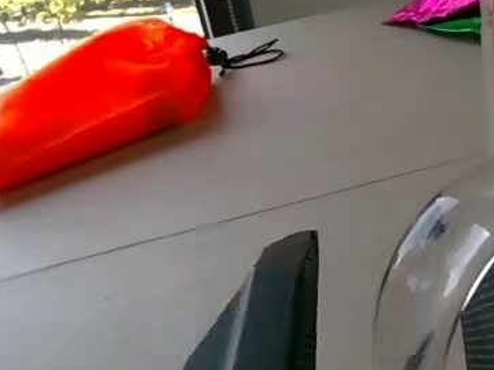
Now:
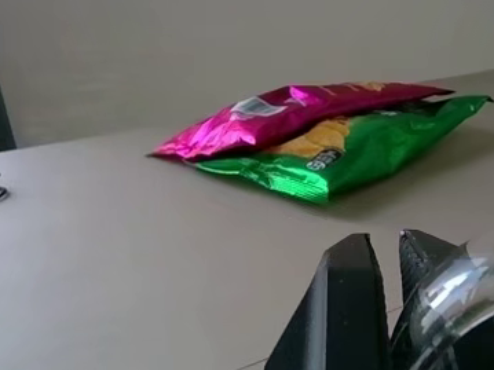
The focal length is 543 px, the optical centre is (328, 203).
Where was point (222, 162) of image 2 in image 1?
[453, 23]
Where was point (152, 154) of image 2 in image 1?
[386, 22]
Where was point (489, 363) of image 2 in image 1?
on the gripper
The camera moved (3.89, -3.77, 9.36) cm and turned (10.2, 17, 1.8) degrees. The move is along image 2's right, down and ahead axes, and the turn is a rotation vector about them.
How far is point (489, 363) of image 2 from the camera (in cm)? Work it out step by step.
Same point in image 1: it moves with the camera, so can't triangulate
Estimated depth ≈ 6.4 cm
